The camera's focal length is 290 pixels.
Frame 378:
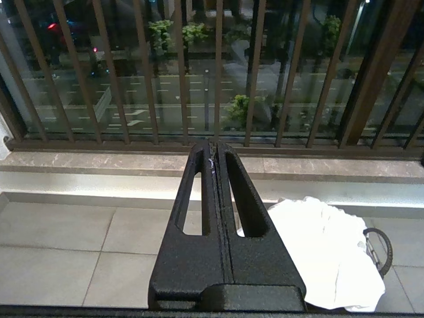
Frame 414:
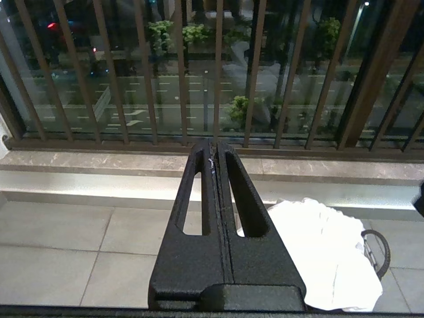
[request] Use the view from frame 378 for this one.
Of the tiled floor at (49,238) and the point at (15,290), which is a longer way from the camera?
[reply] tiled floor at (49,238)
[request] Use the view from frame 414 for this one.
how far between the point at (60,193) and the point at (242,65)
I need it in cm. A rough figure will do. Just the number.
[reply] 103
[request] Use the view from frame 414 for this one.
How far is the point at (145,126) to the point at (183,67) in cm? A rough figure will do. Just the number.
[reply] 32
